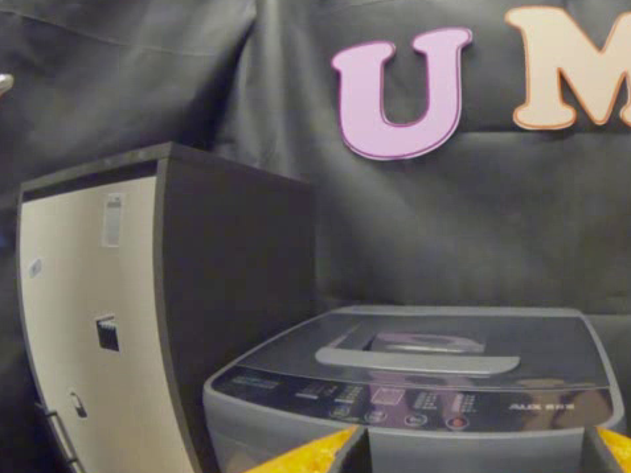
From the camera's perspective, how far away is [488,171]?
706 millimetres

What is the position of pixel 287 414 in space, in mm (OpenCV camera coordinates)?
(-33, 159, 325)

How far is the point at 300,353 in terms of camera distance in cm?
46.7

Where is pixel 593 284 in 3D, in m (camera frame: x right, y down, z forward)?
(0.458, 0.092, 0.612)

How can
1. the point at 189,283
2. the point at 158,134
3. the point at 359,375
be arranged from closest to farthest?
the point at 359,375 → the point at 189,283 → the point at 158,134

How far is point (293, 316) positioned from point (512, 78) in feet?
1.920

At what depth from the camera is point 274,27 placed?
0.945 metres

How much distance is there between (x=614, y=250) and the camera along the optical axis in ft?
1.951

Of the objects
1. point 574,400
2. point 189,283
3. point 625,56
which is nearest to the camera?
point 574,400

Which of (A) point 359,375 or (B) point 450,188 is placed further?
(B) point 450,188

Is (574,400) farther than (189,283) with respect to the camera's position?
No

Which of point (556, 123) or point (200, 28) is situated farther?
point (200, 28)

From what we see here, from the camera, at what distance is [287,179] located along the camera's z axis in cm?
58.7

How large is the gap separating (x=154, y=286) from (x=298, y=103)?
0.654 meters

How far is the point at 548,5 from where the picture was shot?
0.636 metres

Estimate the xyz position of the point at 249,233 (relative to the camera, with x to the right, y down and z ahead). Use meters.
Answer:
(-0.080, -0.005, 0.517)

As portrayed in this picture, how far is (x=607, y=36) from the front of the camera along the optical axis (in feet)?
1.894

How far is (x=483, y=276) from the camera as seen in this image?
0.710m

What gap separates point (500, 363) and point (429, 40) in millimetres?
698

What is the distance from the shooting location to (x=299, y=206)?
2.042 feet

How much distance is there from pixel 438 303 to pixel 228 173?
0.475 m

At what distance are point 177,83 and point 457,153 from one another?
23.72 inches

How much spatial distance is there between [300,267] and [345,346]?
19.0 centimetres
